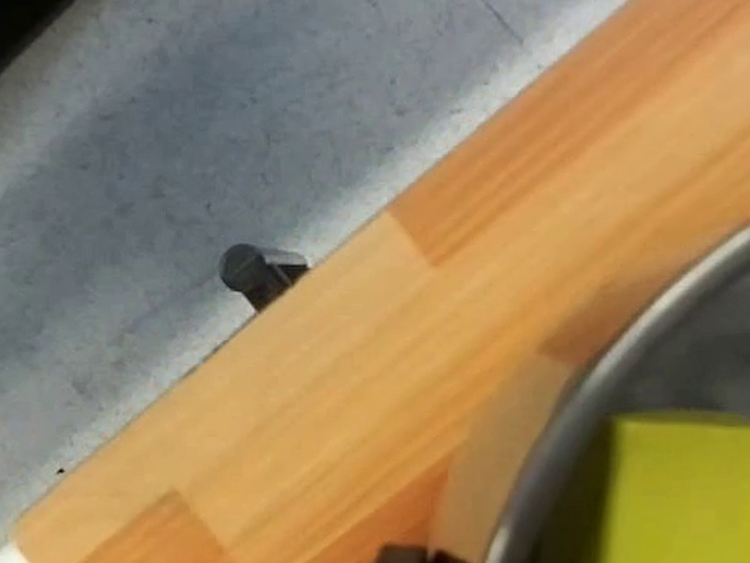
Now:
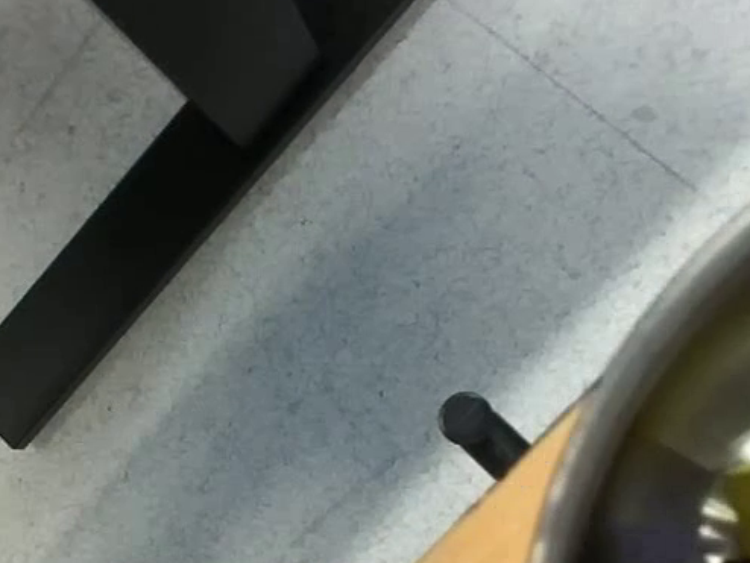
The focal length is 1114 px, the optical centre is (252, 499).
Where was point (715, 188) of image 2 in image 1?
[539, 45]
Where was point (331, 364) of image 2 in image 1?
[164, 171]
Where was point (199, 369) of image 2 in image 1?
[34, 159]
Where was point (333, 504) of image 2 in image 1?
[154, 309]
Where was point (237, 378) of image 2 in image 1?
[71, 173]
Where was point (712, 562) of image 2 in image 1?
moved
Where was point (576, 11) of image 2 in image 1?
out of view
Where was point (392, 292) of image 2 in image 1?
[229, 105]
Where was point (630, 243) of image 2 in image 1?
[456, 88]
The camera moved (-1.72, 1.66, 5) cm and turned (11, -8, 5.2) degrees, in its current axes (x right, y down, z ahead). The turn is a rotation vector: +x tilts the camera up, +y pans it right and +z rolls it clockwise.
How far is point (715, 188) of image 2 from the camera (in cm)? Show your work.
In image 1: (539, 45)
Lens distortion: small
Corrected for the turn = (539, 45) rotated by (-11, 8, -5.2) degrees = (656, 235)
Parallax in x = 656 - 715 = -59 px
Pixels from centre = 656 - 252 = 404 px
Depth = (focal length · move right - pixels from centre · move ahead) / parallax = (1114 · (-1.72) - 404 · 5) / (-59) = (-1916.08 - 2020) / (-59) = -3936.08 / (-59) = 66.7 cm
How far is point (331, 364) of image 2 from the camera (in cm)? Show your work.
In image 1: (164, 171)
Lens distortion: small
Corrected for the turn = (164, 171) rotated by (-11, 8, -5.2) degrees = (302, 396)
Parallax in y = 396 - 364 = 32 px
Pixels from centre = 396 - 499 = -103 px
Depth = (focal length · move down - pixels from centre · move ahead) / parallax = (1114 · 1.66 - (-103) · 5) / 32 = (1849.24 - (-515)) / 32 = 2364.24 / 32 = 73.9 cm
